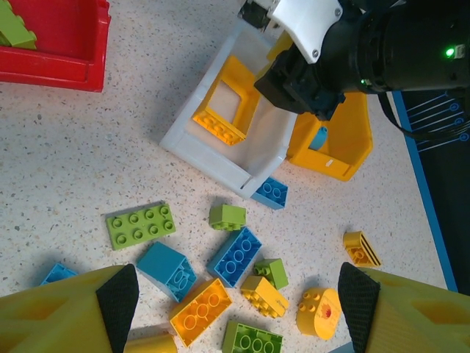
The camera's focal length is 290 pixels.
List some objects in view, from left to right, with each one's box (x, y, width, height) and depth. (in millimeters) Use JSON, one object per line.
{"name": "red plastic bin", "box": [0, 0, 111, 92], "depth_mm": 303}
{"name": "green toy block", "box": [106, 204, 70, 46], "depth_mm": 277}
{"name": "blue toy block", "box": [137, 242, 60, 60], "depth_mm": 264}
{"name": "white plastic bin", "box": [160, 21, 137, 178], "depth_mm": 373}
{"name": "orange toy block", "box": [170, 279, 62, 68], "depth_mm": 288}
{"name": "blue toy block", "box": [207, 227, 54, 61], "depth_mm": 317}
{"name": "green toy block", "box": [209, 204, 37, 27], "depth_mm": 313}
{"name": "blue toy block", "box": [251, 177, 37, 33], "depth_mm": 369}
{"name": "green toy block", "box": [253, 259, 36, 31], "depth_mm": 330}
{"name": "orange plastic bin", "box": [287, 93, 86, 88], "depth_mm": 459}
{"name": "blue toy block", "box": [309, 126, 19, 25], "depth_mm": 448}

